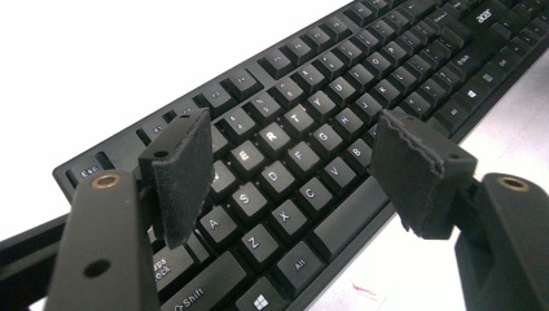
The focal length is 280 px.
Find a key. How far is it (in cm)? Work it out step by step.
Location: (299, 266)
Edges: (283, 283), (313, 253)
Size in the image = √((313 - 283)² + (283 - 253)²) = 42 px
Physical size ≈ 1.9 cm
Distance = focal length × physical size / size in the image = 280 × 1.9 / 42 = 12.7 cm
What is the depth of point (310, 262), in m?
0.131
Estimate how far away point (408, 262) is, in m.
0.154
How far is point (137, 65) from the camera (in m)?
0.191
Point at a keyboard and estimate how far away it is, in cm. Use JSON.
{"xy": [426, 58], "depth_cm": 19.8}
